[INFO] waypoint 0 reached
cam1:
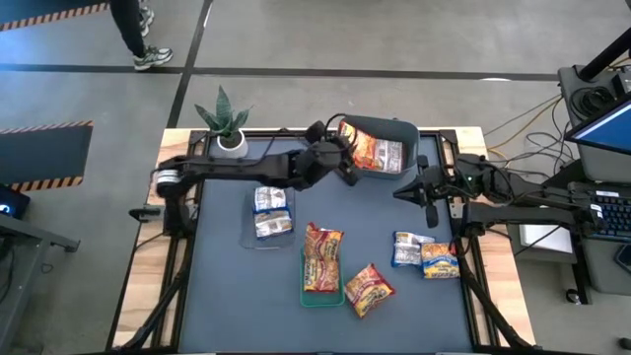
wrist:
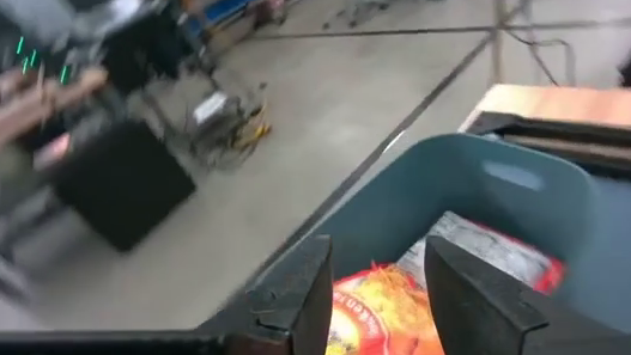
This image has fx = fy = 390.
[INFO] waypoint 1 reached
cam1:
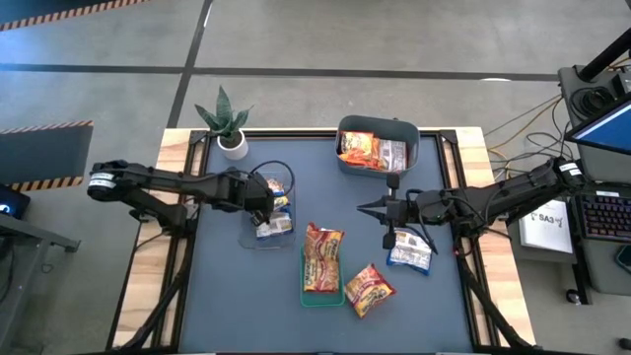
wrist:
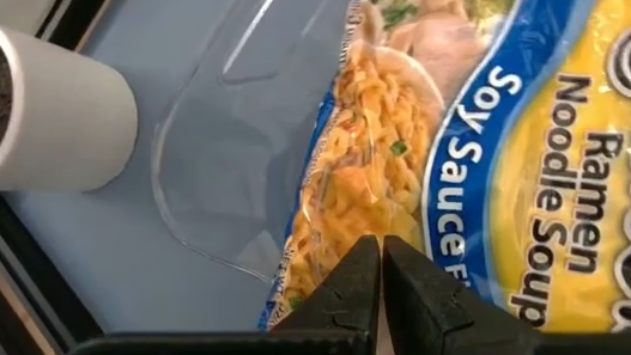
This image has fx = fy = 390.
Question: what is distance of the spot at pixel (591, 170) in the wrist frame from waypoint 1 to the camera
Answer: 0.1 m.

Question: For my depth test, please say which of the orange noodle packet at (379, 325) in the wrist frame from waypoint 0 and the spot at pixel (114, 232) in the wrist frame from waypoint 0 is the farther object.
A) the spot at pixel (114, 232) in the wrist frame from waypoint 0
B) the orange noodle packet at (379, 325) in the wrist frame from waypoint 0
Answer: A

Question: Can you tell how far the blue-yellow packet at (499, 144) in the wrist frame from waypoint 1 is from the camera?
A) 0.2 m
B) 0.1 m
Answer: B

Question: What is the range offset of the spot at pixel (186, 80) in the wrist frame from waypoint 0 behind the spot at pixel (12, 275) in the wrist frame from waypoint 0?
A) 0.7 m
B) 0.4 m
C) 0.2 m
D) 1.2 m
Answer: D

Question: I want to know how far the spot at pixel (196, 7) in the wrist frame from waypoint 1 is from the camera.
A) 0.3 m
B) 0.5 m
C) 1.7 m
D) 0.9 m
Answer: A

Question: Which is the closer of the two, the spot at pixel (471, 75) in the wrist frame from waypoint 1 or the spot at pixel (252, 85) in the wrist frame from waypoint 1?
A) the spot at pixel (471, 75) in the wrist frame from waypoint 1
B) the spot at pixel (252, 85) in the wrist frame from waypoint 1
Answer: A

